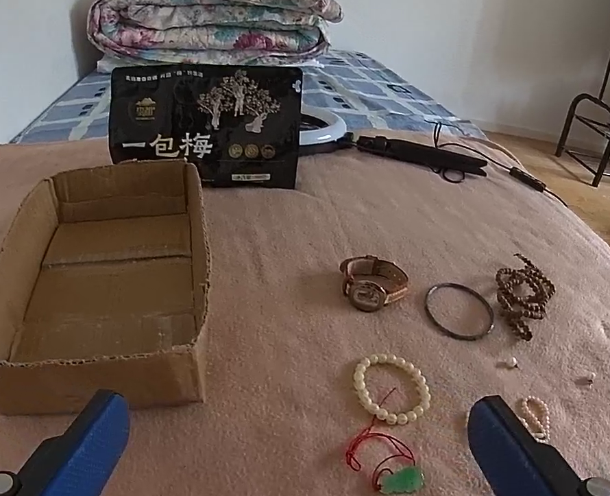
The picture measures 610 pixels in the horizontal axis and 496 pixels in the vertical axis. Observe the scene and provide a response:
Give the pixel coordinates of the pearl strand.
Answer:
(534, 416)

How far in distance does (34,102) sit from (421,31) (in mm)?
1578

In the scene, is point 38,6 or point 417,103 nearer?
point 38,6

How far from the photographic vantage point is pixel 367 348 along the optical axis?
0.326 meters

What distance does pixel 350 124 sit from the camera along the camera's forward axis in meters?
0.802

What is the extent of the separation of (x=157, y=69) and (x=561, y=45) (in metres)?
2.200

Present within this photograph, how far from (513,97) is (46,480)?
7.704 ft

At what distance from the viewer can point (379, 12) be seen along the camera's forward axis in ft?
5.243

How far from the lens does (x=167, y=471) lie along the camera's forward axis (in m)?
0.225

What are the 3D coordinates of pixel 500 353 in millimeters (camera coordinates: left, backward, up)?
(-172, -335, -90)

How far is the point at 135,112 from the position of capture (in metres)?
0.468

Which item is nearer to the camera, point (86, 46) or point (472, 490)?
point (472, 490)

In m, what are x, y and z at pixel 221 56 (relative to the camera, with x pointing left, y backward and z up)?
(0.243, -1.153, 0.572)

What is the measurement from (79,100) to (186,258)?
751 millimetres

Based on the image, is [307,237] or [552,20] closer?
[307,237]

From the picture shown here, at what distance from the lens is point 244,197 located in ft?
1.647

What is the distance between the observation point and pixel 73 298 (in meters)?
0.329

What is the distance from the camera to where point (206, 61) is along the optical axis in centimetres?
115.1
